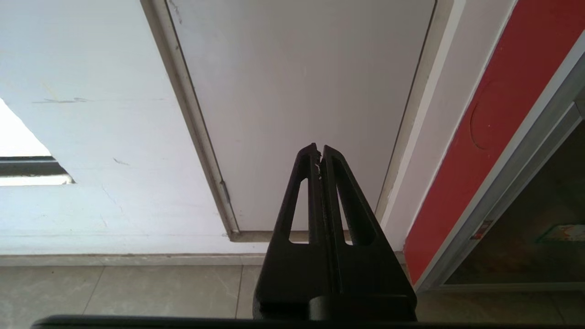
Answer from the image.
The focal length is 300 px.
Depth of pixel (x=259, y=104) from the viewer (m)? 0.719 meters
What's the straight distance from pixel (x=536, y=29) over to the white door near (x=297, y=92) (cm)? 43.3 centimeters
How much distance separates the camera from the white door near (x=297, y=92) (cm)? 69.1 centimeters
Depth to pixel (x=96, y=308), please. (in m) 1.160 meters
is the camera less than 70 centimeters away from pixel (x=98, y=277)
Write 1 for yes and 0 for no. 0
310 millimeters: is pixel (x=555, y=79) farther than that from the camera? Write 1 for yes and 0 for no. 1
